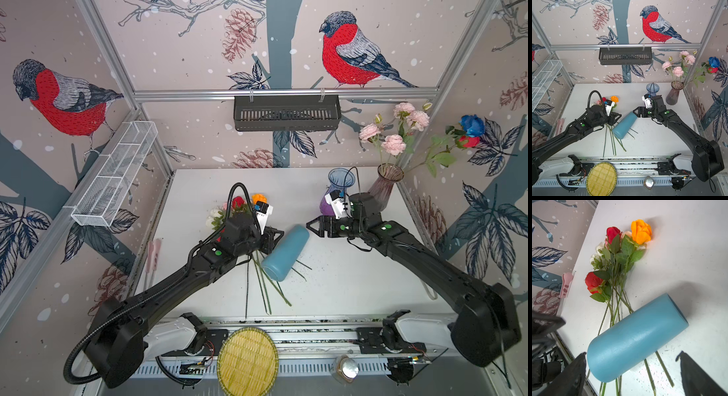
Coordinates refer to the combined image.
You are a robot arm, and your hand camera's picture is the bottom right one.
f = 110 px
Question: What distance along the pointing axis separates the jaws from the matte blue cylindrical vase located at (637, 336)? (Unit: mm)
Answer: 85

